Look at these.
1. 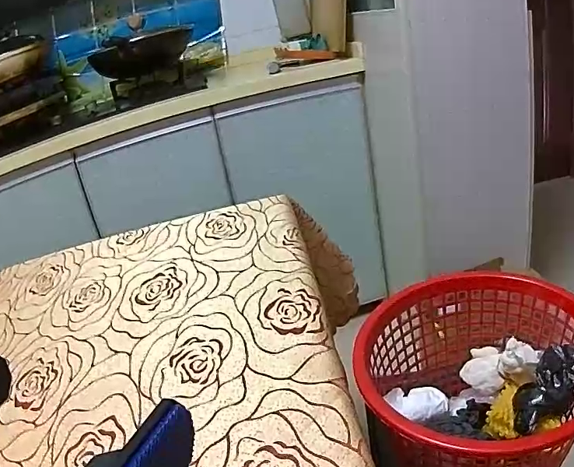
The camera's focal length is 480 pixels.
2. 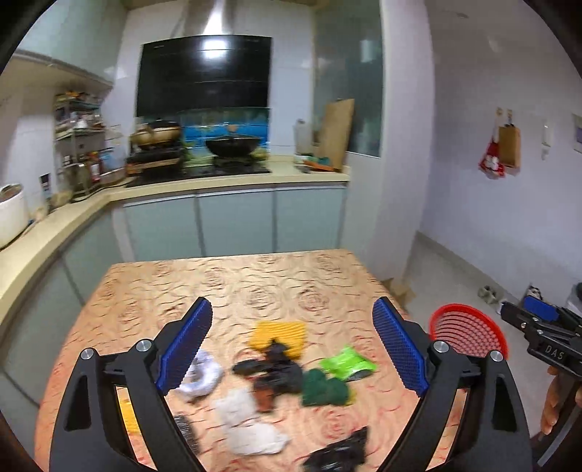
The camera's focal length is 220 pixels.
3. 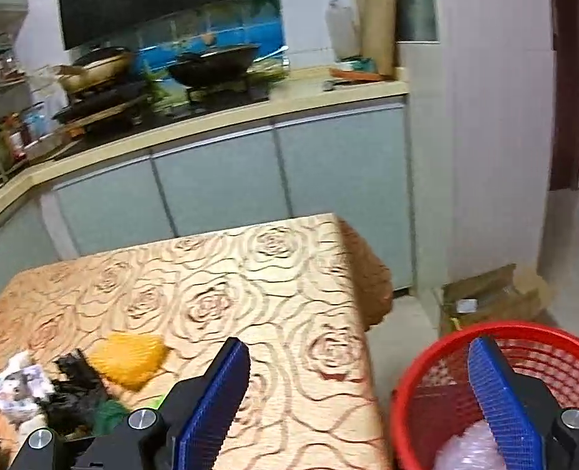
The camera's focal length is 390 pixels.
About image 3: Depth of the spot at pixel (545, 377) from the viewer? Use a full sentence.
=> Measured from the camera, the spot at pixel (545, 377) is 0.30 meters away.
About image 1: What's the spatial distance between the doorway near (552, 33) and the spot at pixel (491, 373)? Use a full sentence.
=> Measured point to point, the doorway near (552, 33) and the spot at pixel (491, 373) are 2.04 meters apart.
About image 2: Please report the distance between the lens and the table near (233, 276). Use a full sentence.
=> The table near (233, 276) sits 0.47 meters from the camera.
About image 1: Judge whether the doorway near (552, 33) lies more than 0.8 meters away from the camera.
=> yes
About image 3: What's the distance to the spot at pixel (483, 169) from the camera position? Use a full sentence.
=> The scene depth at the spot at pixel (483, 169) is 0.85 meters.
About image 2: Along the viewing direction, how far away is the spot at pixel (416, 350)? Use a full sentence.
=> Measured from the camera, the spot at pixel (416, 350) is 0.07 meters away.
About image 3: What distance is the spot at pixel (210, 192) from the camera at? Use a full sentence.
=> The spot at pixel (210, 192) is at a depth of 1.10 meters.
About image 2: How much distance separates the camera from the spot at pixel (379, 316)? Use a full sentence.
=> The distance from the camera to the spot at pixel (379, 316) is 0.10 meters.
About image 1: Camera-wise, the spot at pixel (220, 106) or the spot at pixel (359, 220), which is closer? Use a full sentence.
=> Looking at the spot at pixel (220, 106) and the spot at pixel (359, 220), what sits nearer the lens is the spot at pixel (220, 106).
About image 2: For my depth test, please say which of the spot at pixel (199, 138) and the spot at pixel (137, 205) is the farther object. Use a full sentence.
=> Seen from the camera, of the spot at pixel (199, 138) and the spot at pixel (137, 205) the further one is the spot at pixel (199, 138).
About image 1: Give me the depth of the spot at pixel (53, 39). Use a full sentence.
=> The range from the camera to the spot at pixel (53, 39) is 1.43 meters.
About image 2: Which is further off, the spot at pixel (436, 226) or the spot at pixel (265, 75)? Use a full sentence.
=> Between the spot at pixel (436, 226) and the spot at pixel (265, 75), the greater distance from the camera belongs to the spot at pixel (436, 226).
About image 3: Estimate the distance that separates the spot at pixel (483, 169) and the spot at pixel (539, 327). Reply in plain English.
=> Straight-line distance, the spot at pixel (483, 169) to the spot at pixel (539, 327): 0.65 meters.
